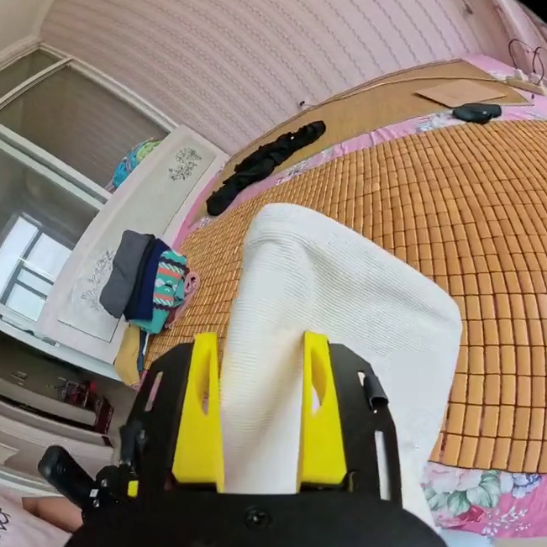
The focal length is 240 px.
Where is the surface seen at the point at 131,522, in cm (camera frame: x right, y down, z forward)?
(-3.2, 5.4, 2.6)

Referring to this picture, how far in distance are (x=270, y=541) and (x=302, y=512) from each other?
0.034ft

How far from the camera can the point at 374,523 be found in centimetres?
3.0

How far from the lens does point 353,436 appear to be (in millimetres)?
59

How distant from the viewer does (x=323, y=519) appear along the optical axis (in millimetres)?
32

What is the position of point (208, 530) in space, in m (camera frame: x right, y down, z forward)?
(-0.013, 0.053, 0.028)

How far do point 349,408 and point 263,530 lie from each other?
50mm

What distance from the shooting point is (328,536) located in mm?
28

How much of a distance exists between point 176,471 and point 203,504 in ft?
0.052

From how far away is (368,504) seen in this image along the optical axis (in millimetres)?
35

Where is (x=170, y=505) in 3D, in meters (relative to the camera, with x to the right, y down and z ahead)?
(-0.023, 0.051, 0.032)

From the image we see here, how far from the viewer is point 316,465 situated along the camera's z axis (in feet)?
0.165

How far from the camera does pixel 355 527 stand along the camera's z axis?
0.030 metres

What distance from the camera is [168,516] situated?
29 millimetres

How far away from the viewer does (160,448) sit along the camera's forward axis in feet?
0.166
